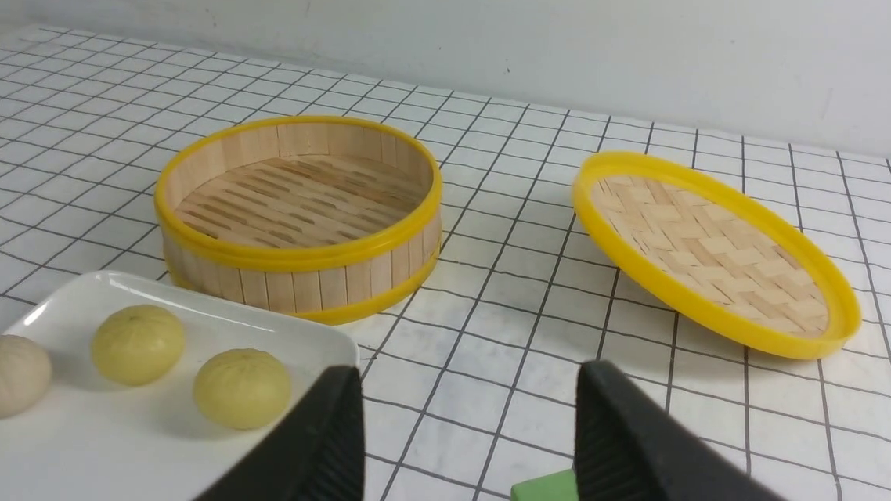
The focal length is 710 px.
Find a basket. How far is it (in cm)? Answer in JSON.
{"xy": [300, 196], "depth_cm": 61.1}
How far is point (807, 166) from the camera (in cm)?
72.7
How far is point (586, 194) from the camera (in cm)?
50.2
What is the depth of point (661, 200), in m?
0.60
